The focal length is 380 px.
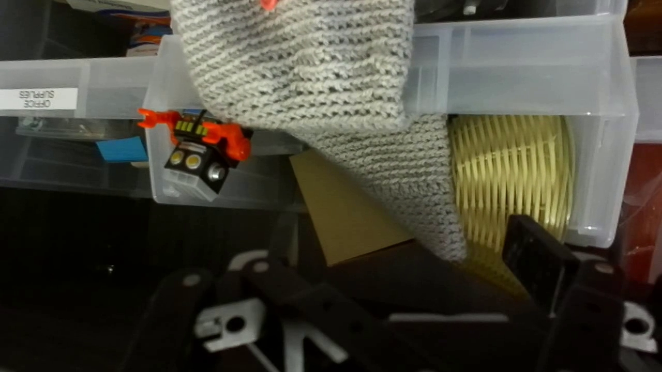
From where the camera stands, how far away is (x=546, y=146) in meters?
0.216

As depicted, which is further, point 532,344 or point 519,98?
point 519,98

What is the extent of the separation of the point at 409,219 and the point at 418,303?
0.276m

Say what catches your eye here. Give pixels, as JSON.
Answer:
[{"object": "clear bin", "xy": [517, 73]}]

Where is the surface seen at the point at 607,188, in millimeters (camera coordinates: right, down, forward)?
(136, 1, 187)

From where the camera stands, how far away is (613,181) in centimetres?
18.4

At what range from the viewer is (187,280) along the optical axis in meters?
0.103

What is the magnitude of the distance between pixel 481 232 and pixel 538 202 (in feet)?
0.143

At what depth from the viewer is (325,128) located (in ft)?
0.727

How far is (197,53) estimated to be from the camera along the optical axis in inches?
8.71

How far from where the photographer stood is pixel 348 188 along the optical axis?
1.035 feet

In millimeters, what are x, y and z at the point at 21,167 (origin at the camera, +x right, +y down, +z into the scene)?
(-359, -22, 439)

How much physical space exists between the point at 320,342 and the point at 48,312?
39.1 cm

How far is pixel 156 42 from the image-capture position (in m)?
0.462

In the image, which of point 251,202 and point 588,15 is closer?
point 588,15

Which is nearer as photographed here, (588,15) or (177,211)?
(588,15)

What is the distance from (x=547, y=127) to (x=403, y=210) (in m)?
0.101

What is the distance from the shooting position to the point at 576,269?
11.9 cm
